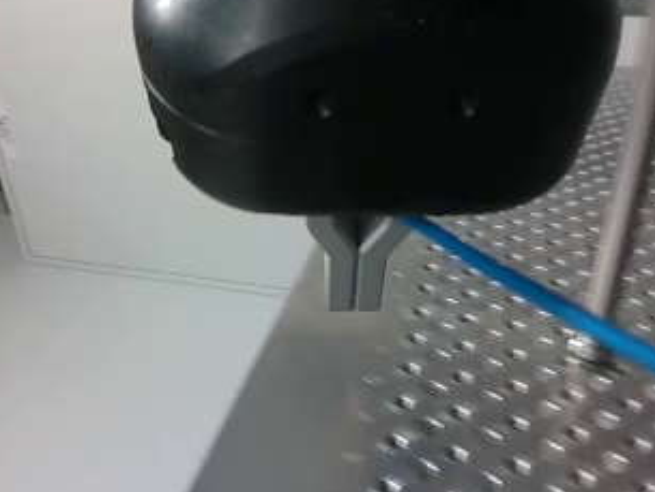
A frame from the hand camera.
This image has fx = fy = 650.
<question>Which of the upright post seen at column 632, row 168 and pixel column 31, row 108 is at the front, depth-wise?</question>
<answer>The upright post seen at column 632, row 168.</answer>
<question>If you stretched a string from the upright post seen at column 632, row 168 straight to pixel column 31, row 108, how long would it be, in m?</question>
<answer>~1.431 meters.</answer>
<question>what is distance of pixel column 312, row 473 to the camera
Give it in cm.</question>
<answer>~21.5 centimeters.</answer>
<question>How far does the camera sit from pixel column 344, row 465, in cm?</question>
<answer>~21.8 centimeters.</answer>
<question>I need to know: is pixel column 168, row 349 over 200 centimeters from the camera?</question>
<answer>No.</answer>
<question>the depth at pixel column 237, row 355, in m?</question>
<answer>~1.318 meters.</answer>
